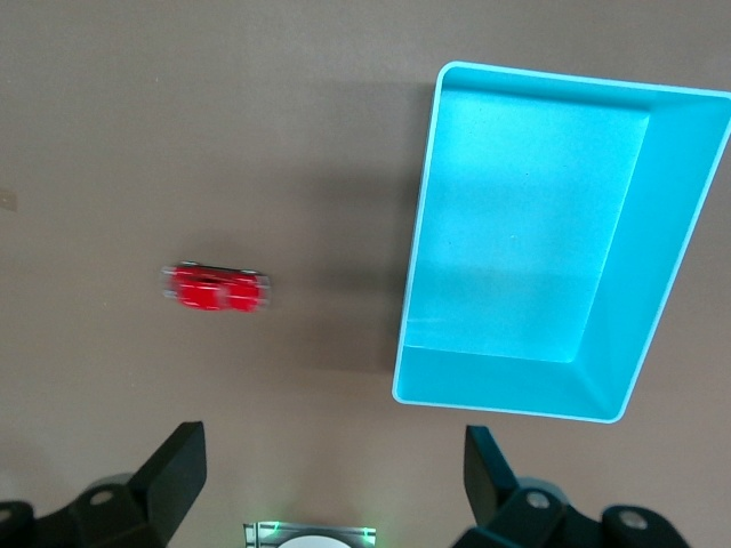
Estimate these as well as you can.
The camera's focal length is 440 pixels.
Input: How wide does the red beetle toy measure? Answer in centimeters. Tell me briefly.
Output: The true width of the red beetle toy is 4.9 centimeters.
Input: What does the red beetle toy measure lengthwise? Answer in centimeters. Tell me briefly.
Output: The real-world length of the red beetle toy comes to approximately 12.4 centimeters.
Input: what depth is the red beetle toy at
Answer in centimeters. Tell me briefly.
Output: From the viewpoint of this photo, the red beetle toy is 49.8 centimeters away.
